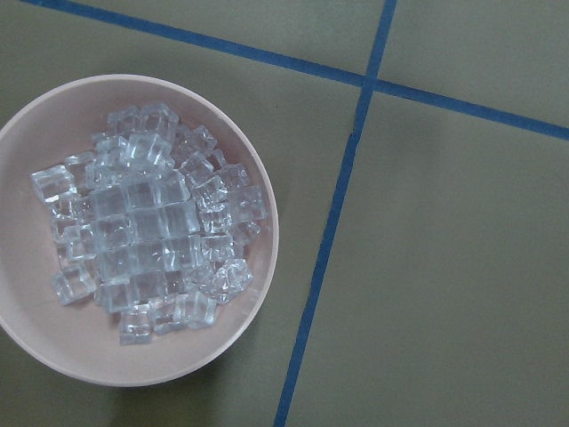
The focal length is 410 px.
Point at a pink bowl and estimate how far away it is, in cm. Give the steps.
Location: (253, 308)
Edge pixels: (139, 76), (139, 385)
Apparent size = 385 - 76 = 309 px
Physical size ≈ 19.9 cm
Distance = focal length × physical size / apparent size = 410 × 19.9 / 309 = 26.4 cm
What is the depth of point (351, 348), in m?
0.363
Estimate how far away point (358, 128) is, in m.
0.354
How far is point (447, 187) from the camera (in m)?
0.355
